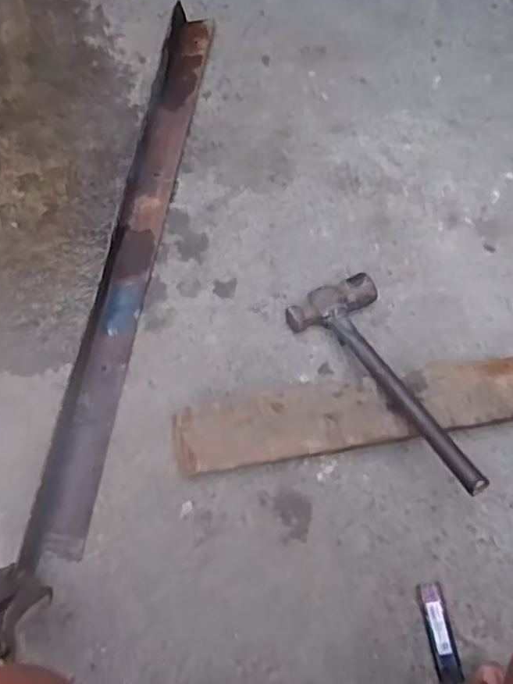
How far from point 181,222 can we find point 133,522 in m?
0.35

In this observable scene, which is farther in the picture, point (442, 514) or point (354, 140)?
point (354, 140)

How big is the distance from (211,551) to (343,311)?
285 mm

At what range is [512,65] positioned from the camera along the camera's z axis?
0.85m

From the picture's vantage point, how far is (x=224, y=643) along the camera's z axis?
0.62 m

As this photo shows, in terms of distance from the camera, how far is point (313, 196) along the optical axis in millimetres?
777

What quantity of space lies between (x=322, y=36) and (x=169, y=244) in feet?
1.32

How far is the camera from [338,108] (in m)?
0.82

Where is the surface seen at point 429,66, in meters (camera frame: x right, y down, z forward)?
(0.248, -0.394, 0.849)

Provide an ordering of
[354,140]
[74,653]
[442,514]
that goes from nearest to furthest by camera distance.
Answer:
[74,653] < [442,514] < [354,140]

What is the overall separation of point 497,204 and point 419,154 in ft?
0.39

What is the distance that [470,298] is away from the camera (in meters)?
0.75

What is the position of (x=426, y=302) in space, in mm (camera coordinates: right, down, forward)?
(203, -49, 745)

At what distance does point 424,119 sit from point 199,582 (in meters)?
0.64

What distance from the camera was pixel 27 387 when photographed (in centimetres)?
67.5

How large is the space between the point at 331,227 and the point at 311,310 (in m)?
0.13

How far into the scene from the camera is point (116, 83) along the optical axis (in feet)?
2.66

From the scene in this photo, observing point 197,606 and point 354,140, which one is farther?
point 354,140

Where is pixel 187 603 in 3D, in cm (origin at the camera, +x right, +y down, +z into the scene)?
(-6.8, 24.8, 62.4)

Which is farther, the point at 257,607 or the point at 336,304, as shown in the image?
the point at 336,304

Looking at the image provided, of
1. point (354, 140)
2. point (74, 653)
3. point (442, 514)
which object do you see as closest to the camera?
point (74, 653)

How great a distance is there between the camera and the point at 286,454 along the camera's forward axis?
2.078 ft

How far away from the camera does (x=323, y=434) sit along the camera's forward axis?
637 mm
